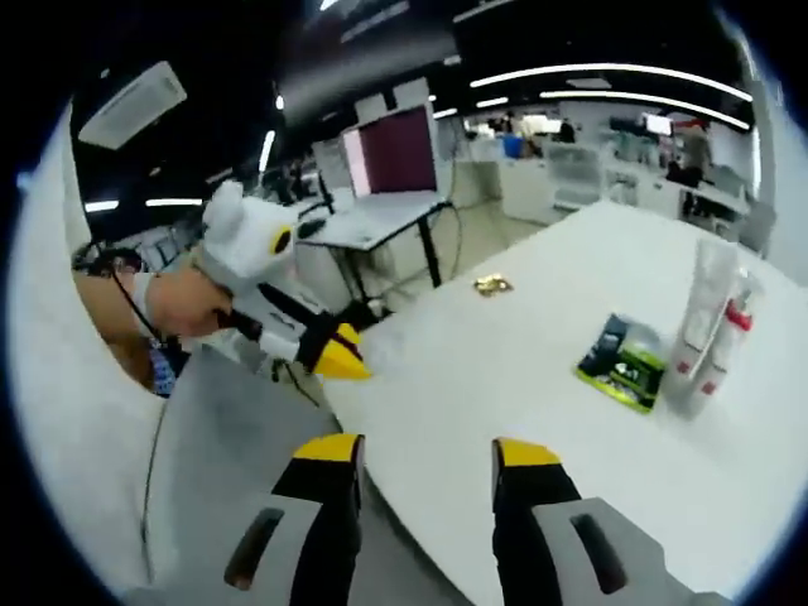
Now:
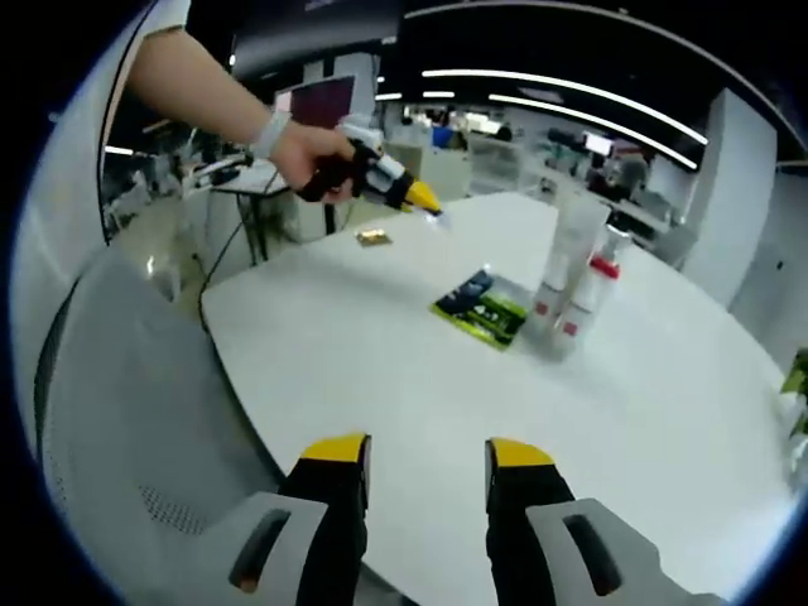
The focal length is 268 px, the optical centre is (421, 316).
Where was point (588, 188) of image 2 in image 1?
[666, 177]
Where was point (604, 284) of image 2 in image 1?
[739, 339]
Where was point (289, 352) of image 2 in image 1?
[433, 440]
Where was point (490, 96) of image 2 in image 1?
[541, 94]
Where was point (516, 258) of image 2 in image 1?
[638, 290]
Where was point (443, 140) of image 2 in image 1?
[515, 150]
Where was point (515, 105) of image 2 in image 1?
[568, 98]
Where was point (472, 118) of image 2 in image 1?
[532, 120]
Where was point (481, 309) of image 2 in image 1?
[622, 368]
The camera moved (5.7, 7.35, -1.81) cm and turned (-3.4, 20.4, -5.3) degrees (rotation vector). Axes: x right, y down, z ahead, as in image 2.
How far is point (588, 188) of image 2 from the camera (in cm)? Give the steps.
Same point in image 1: (666, 177)
Lens distortion: too large to triangulate
Depth ≈ 187.0 cm
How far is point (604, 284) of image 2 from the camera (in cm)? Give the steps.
Same point in image 1: (739, 339)
Lens distortion: too large to triangulate
Depth ≈ 23.6 cm
